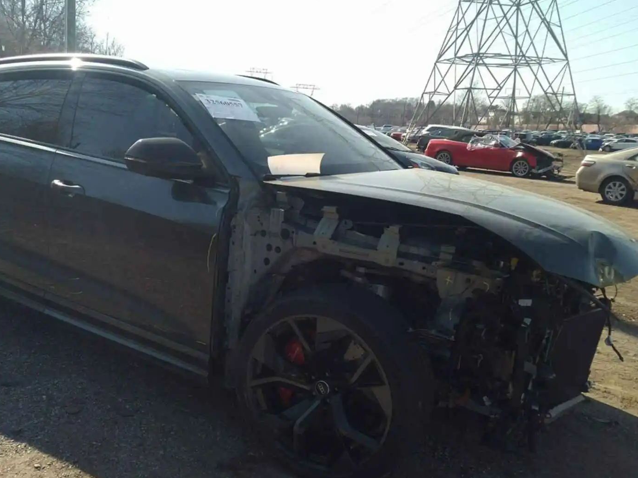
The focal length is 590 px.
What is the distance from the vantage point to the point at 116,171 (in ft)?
9.65

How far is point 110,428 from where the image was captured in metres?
2.76

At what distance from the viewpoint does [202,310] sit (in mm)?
2698

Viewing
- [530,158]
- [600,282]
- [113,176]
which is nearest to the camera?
[600,282]

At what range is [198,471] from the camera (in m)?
2.52

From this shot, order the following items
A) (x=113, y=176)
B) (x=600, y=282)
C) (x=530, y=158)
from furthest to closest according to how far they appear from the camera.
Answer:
1. (x=530, y=158)
2. (x=113, y=176)
3. (x=600, y=282)

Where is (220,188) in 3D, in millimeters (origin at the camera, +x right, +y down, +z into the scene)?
(-448, -229, 2675)

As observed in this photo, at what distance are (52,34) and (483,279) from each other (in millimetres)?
30165

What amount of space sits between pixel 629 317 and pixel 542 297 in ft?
11.3

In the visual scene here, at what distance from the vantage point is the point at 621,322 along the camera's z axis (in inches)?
204

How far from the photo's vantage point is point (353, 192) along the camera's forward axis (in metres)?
2.44

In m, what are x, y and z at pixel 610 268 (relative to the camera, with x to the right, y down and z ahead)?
(1.11, 0.11, 2.36)

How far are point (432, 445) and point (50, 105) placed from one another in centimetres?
279

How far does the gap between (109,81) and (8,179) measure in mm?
845

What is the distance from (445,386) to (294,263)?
812 millimetres

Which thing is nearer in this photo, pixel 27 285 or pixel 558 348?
pixel 558 348

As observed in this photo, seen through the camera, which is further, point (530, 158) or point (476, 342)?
point (530, 158)

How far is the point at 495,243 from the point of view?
2.38m

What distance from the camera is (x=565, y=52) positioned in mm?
34520

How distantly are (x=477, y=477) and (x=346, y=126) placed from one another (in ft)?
7.54

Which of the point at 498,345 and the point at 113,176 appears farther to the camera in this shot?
the point at 113,176

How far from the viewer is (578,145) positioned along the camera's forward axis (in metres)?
37.3

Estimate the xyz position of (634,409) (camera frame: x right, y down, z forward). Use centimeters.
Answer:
(181, 98, 356)
